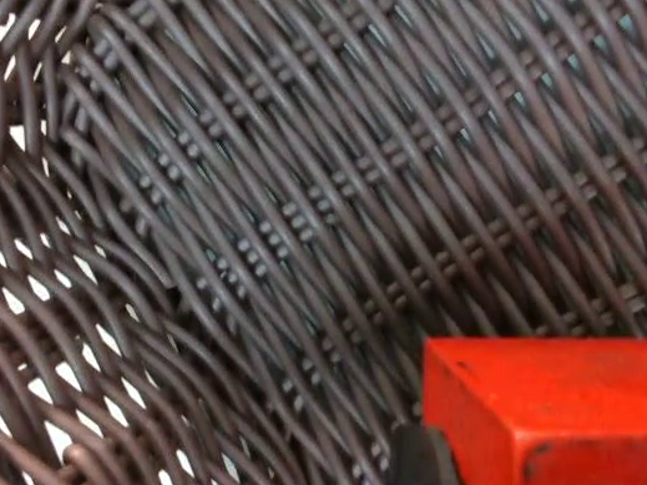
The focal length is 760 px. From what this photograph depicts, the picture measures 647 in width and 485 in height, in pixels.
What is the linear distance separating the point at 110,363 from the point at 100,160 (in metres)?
0.040

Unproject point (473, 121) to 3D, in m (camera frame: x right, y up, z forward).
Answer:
(0.027, 0.022, 0.139)

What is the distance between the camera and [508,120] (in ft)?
0.455

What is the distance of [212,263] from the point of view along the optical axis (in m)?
0.148

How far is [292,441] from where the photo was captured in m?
0.150

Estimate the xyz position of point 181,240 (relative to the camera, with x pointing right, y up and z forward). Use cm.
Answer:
(-2.8, 0.0, 14.7)

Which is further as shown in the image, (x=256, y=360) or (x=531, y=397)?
(x=256, y=360)

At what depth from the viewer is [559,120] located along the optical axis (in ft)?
0.454

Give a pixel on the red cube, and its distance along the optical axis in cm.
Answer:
(579,440), 7.6 cm

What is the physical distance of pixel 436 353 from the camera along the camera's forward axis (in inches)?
4.58

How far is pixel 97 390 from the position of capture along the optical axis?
13.0cm

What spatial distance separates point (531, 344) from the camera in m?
0.120

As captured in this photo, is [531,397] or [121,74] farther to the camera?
[121,74]

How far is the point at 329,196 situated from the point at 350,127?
1.3 centimetres

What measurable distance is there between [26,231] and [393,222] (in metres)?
0.067

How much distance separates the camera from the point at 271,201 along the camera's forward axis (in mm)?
145

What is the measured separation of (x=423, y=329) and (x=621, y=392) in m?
0.056

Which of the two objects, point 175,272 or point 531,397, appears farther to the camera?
point 175,272
